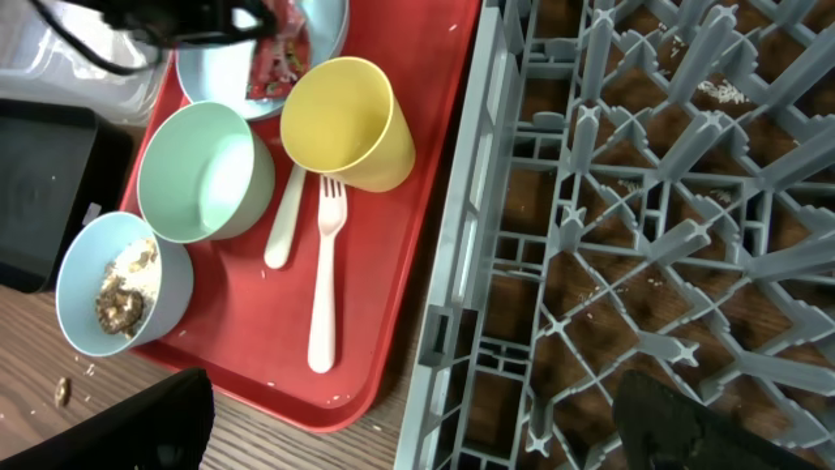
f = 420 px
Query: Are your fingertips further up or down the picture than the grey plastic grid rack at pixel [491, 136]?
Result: The fingertips are further down in the picture.
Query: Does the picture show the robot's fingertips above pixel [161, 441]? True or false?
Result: True.
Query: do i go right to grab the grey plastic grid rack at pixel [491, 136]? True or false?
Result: true
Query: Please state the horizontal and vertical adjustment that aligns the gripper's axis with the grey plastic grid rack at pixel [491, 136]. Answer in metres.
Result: Go 0.044 m to the right and 0.020 m up.
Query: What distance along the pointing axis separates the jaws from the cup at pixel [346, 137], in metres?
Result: 0.245 m ahead.
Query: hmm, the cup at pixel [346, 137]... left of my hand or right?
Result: The answer is left.
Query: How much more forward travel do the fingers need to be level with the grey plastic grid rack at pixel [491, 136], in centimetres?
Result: 17.7 cm ahead.
